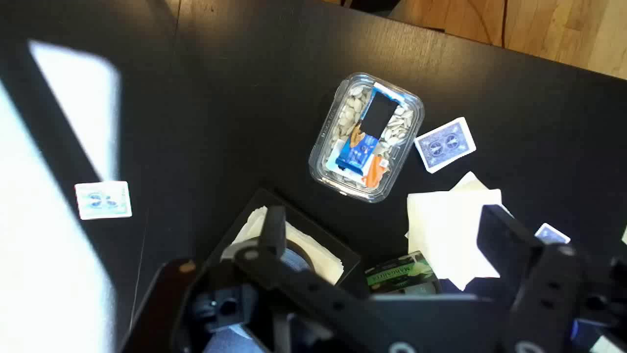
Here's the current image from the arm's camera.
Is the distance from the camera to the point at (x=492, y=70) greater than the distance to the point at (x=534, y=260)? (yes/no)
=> yes
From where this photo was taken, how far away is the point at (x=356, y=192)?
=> roughly 0.606 m
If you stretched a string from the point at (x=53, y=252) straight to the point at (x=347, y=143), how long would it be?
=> roughly 0.565 m
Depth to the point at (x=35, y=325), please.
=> roughly 0.674 m
